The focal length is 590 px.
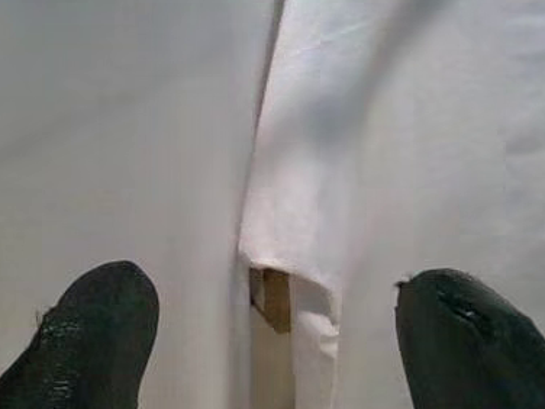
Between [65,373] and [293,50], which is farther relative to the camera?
[293,50]

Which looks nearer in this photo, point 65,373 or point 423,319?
point 65,373

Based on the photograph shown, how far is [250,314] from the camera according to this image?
39.0 centimetres

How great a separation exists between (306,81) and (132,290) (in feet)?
0.90

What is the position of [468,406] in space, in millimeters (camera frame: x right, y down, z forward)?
(25, 26, 75)

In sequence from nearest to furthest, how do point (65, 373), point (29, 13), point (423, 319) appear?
point (65, 373), point (423, 319), point (29, 13)

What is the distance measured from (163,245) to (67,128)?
8.8cm

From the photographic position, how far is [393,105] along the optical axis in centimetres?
38.3

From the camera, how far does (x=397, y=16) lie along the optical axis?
36.1cm

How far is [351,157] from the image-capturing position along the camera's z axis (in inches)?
15.15

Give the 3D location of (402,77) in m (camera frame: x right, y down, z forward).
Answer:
(0.079, -0.077, 0.375)

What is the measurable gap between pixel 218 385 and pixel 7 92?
0.24 meters

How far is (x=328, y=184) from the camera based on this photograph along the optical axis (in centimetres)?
37.8

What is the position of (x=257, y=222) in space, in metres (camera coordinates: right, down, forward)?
(-0.010, 0.012, 0.356)

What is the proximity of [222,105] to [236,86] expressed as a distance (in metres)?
0.01

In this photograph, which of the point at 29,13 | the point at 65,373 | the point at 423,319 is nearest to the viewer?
the point at 65,373

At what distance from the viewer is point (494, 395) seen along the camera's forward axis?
6.9 centimetres

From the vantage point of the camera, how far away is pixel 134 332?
0.08 m

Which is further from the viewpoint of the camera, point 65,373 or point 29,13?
point 29,13

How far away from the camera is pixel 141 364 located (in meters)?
0.09

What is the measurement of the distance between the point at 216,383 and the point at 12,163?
0.21 m

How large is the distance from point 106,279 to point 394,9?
0.32 m

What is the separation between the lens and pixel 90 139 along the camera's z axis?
273 millimetres
